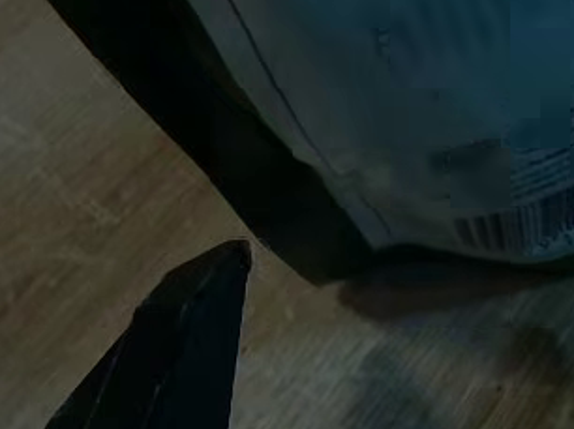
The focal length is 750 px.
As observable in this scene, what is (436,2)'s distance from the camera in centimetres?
7.8

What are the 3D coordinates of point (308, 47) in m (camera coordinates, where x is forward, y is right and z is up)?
(0.083, 0.003, 0.018)

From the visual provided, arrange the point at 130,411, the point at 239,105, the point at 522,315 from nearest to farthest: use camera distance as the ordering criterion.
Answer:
the point at 130,411
the point at 239,105
the point at 522,315

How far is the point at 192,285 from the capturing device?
0.093 m

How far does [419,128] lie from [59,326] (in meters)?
0.102

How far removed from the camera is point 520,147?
0.097 meters

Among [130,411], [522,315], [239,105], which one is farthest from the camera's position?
[522,315]

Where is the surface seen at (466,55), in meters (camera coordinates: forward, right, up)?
(0.083, 0.020, 0.018)

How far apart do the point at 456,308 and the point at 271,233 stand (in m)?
0.040

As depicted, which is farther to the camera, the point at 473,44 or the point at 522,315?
the point at 522,315

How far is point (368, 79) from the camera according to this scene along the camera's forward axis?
86mm

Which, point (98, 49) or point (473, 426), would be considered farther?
point (473, 426)

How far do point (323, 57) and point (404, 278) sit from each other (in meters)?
0.073

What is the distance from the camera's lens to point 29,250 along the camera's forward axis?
0.180m

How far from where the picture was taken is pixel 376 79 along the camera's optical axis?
0.086 metres

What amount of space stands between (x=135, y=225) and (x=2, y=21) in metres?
0.098

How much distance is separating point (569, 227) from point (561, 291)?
0.022 m

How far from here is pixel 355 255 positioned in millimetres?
136

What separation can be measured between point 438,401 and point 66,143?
0.114 m

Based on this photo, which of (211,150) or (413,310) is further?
(413,310)

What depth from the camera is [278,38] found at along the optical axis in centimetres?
8.3

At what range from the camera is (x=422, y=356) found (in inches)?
5.43

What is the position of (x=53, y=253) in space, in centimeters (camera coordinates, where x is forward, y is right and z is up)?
(17.7, -5.1, -0.9)
